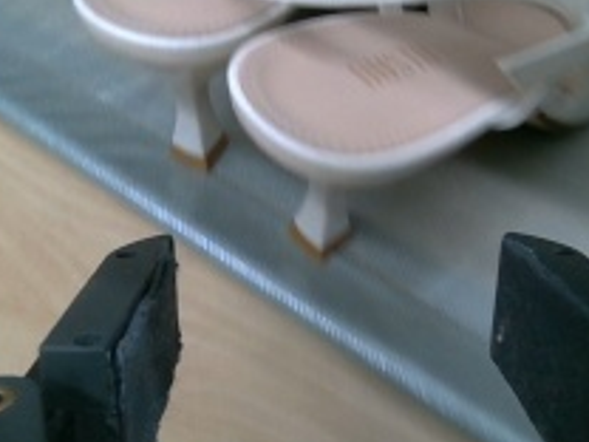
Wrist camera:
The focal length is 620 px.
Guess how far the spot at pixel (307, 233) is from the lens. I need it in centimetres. 20
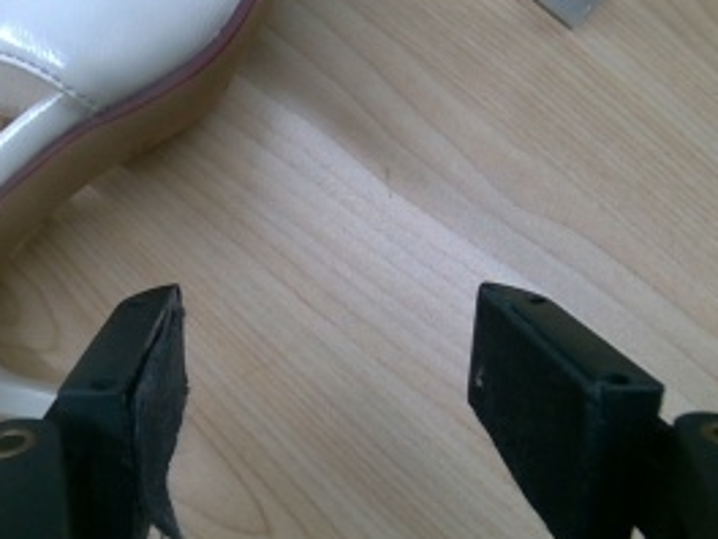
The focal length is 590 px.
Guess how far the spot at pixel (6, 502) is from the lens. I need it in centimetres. 5
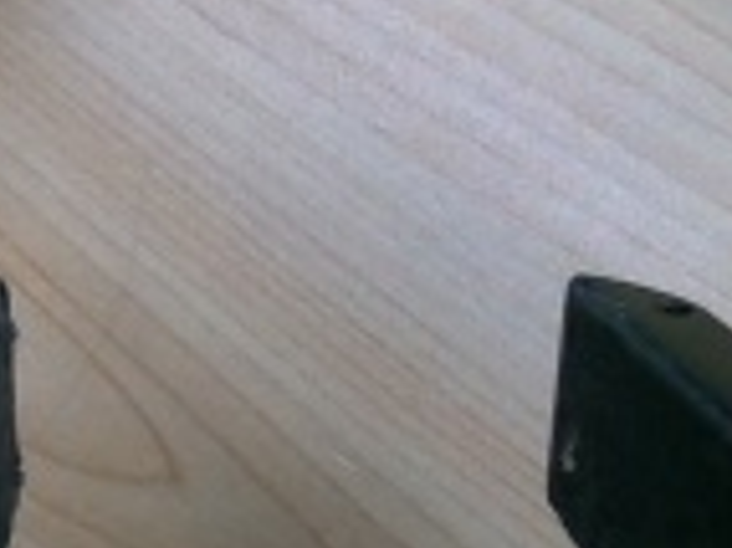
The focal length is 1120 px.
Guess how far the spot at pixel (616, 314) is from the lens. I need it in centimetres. 10
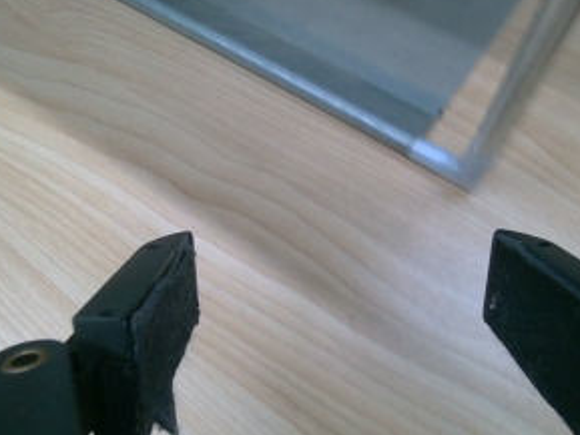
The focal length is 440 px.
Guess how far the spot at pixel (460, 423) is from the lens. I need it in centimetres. 16
